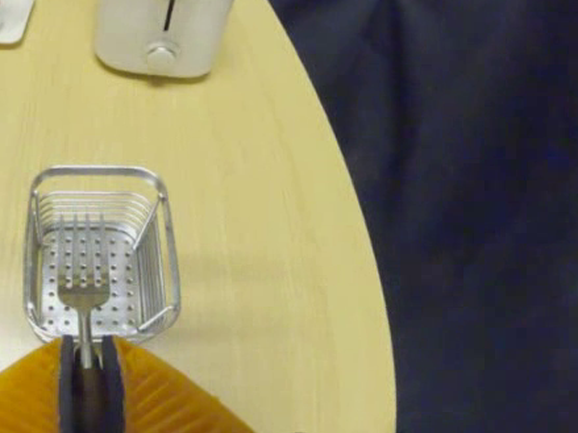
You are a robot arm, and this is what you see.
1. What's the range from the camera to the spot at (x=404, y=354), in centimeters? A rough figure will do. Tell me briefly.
From the viewpoint of this photo, the spot at (x=404, y=354) is 85 cm away.
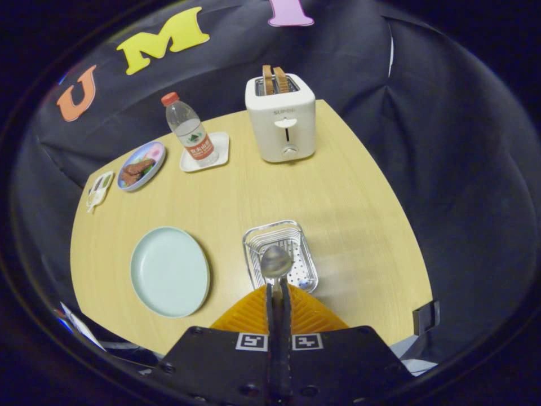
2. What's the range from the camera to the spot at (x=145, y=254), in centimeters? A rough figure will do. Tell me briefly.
From the viewpoint of this photo, the spot at (x=145, y=254) is 32 cm away.
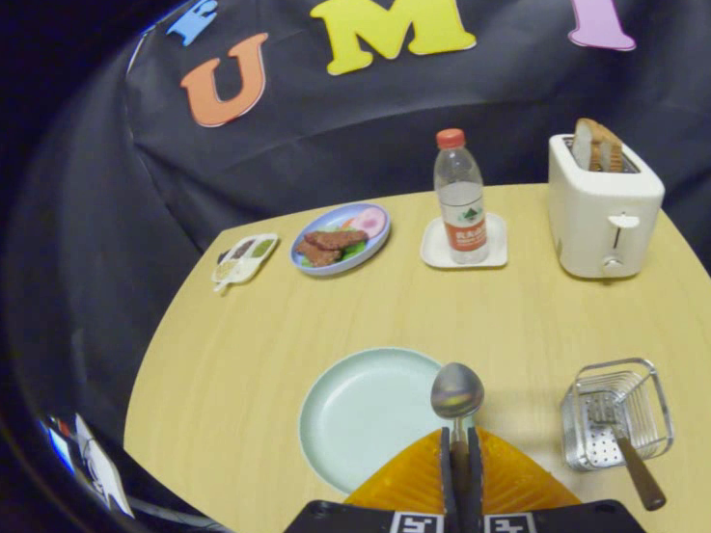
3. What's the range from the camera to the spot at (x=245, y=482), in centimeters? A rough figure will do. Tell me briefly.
From the viewpoint of this photo, the spot at (x=245, y=482) is 31 cm away.
